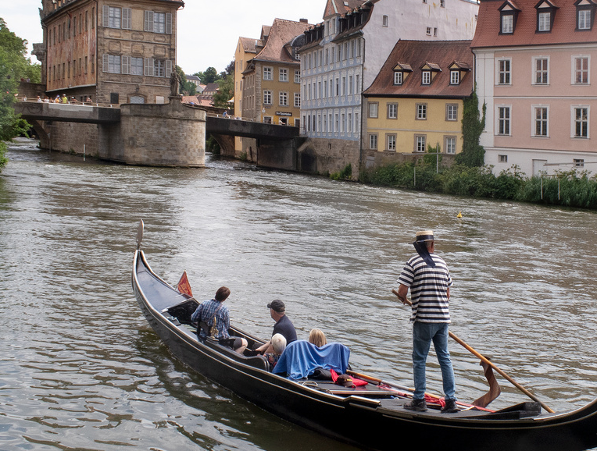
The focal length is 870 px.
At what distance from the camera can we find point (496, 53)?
46850mm

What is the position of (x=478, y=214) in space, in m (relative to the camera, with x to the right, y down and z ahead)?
(7.44, -0.47, 35.43)

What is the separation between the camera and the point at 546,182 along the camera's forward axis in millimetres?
42077

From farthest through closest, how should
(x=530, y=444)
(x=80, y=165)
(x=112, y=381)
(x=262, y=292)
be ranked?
(x=80, y=165) > (x=262, y=292) > (x=112, y=381) > (x=530, y=444)

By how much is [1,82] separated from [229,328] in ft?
118

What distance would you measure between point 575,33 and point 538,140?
5.73 meters

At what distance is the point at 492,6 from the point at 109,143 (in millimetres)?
33796

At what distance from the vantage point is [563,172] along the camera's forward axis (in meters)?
42.8

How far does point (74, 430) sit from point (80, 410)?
0.65 meters

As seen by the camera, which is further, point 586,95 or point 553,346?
point 586,95

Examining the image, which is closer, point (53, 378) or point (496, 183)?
point (53, 378)

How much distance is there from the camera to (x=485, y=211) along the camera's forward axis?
36982 mm

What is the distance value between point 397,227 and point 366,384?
69.3 ft

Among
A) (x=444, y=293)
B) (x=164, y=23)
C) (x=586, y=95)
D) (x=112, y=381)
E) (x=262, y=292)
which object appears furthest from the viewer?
(x=164, y=23)

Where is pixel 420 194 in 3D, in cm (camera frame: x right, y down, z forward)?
(662, -167, 4660)

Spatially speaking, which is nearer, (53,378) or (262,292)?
(53,378)

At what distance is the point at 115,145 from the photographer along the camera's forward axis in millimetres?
67059

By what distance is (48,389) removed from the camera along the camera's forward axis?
35.1ft

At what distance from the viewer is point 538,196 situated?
41.8 m

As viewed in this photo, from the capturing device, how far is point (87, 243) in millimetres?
23392

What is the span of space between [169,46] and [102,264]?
6008 cm

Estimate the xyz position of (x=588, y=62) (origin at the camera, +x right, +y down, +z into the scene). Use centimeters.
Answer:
(1464, -826, 4302)

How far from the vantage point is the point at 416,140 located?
5419 centimetres
